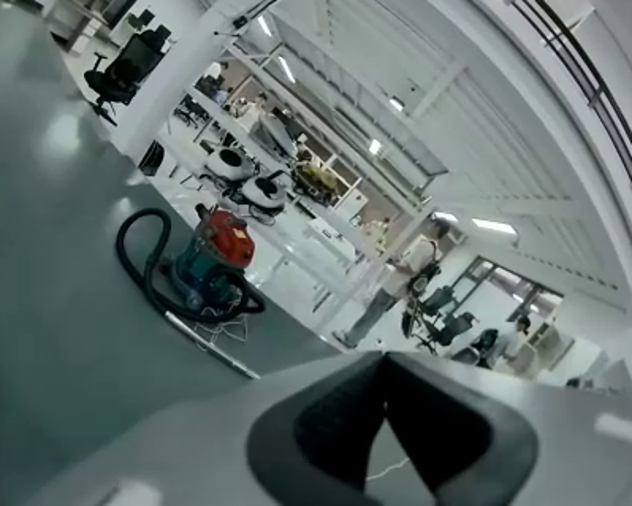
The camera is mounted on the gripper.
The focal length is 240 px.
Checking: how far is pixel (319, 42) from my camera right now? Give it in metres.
1.362 m from the camera.
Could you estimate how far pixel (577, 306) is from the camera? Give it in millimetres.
It's about 2347 mm away.
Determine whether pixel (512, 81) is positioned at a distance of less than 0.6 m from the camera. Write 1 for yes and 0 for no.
0
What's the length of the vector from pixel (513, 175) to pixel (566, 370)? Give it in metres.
They're about 2.794 m apart.
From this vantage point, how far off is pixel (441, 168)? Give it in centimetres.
The depth is 176.9 cm.
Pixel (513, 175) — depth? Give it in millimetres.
Roughly 2352 mm from the viewpoint.
